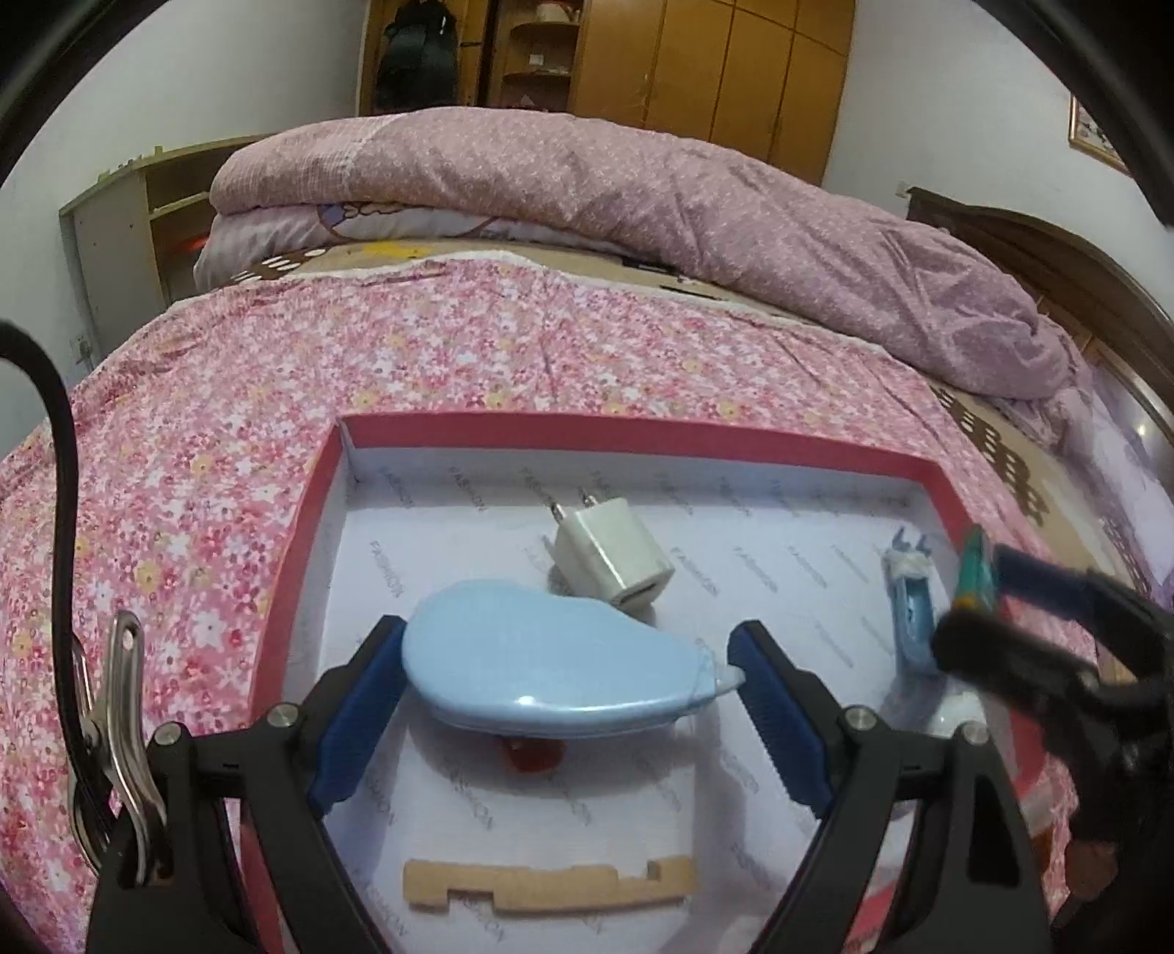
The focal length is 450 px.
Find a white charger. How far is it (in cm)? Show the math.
Pixel: (609, 558)
Opposite edges: (565, 578), (643, 524)
Size in pixels = √((643 - 565)² + (578 - 524)²) = 95 px
True size ≈ 2.8 cm
Distance = focal length × true size / size in pixels = 450 × 2.8 / 95 = 13.3 cm
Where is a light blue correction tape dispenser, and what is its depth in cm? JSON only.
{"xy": [499, 657], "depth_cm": 9.9}
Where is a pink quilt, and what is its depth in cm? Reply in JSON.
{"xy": [202, 425], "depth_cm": 17.0}
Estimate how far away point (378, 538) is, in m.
0.144
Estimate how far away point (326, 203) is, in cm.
45.8
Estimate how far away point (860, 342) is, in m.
0.430
